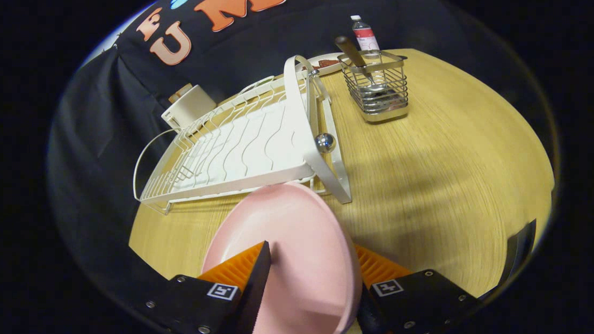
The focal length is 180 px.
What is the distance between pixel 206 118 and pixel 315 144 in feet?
1.188

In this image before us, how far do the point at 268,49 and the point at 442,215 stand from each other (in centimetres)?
78.3

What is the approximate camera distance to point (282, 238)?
143 mm

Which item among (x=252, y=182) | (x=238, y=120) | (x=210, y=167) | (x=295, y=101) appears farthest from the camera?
(x=238, y=120)

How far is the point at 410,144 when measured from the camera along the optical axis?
0.603ft

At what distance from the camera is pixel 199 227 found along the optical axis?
243 mm

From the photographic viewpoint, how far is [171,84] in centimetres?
69.7

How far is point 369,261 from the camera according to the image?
9.3cm

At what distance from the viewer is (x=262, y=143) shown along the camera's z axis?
0.992 feet

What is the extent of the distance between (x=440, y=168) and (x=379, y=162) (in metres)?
0.075

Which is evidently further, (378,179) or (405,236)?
(378,179)

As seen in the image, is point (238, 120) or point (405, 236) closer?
point (405, 236)

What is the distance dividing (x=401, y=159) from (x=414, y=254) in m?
0.120

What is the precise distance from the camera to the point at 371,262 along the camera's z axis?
9.1 centimetres

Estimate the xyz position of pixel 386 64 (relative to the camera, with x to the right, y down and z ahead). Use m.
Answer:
(0.098, -0.131, 0.144)

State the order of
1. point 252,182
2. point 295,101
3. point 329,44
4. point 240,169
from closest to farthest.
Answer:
point 295,101 → point 252,182 → point 240,169 → point 329,44

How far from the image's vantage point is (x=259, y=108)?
1.359 ft

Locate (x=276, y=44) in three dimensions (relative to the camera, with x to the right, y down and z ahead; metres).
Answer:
(-0.085, -0.559, 0.532)

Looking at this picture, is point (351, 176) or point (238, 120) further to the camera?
point (238, 120)

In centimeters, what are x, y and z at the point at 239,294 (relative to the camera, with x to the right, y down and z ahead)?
(-2.9, 7.0, 5.9)

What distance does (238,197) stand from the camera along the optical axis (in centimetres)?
24.4

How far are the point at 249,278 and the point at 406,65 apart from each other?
1.800 ft

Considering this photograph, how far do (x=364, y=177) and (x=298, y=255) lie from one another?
0.119 meters
